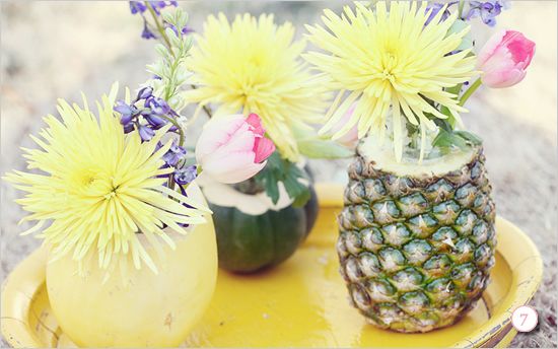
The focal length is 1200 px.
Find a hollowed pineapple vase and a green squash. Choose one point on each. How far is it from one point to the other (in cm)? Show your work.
Hollowed pineapple vase: pixel (416, 237), depth ≈ 100.9 cm
Green squash: pixel (258, 230), depth ≈ 114.5 cm
Offset in the image plane ≈ 13.5 cm
Depth offset = 114.5 − 100.9 = 13.6 cm
Distance = √(offset in the image plane² + depth offset²) = √(13.5² + 13.6²) = 19.2 cm
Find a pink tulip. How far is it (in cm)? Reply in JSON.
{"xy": [233, 148], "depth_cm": 94.3}
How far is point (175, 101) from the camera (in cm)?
95.3
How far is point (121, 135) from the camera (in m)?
0.945
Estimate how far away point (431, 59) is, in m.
0.960
